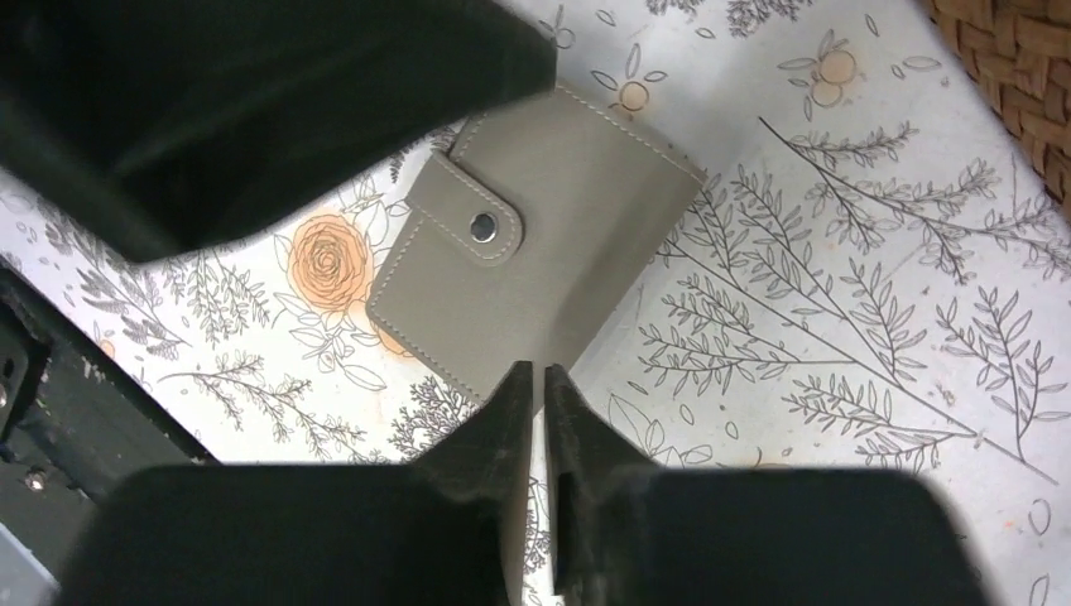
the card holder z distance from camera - 17.4 cm
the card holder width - 7.9 cm
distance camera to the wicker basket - 12.6 cm
